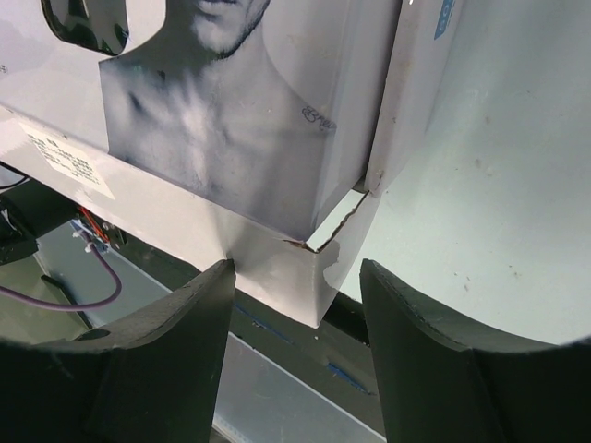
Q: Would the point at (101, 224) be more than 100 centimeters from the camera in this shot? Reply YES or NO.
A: NO
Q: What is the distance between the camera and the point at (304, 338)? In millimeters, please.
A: 349 millimeters
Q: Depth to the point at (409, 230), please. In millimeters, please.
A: 212 millimeters
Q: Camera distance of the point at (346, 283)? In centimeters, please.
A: 27.5 centimeters
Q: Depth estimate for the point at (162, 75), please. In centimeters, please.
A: 12.7 centimeters
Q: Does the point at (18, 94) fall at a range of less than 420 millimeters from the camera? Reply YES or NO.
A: YES
